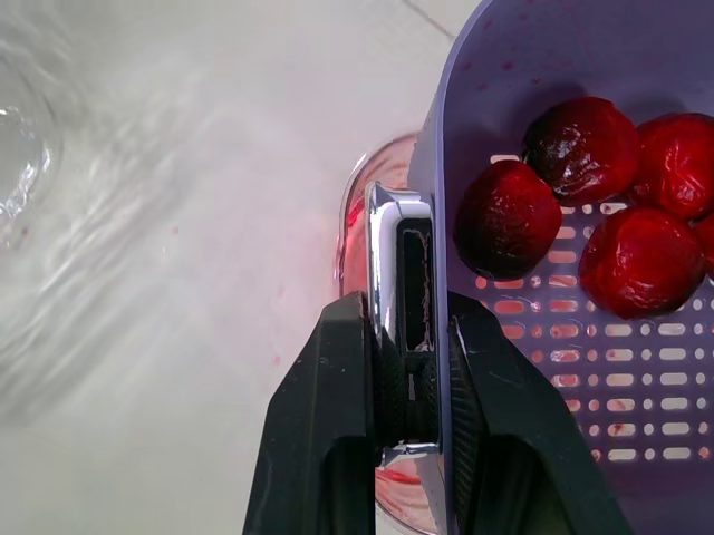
Could you estimate how far the colander near (537, 67) is from the camera (centimeters)? -> 10.7 centimetres
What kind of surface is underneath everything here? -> A pale, whitish tiled surface
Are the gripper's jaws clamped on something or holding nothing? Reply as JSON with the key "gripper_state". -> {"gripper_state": "clamped on something"}
Camera-to-point at (21, 322) range (centimeters)? -> 20.4 centimetres
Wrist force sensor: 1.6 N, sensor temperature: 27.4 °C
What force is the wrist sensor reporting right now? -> The wrist force sensor is reporting 1.6 N.
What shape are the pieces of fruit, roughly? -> Round, slightly wrinkled
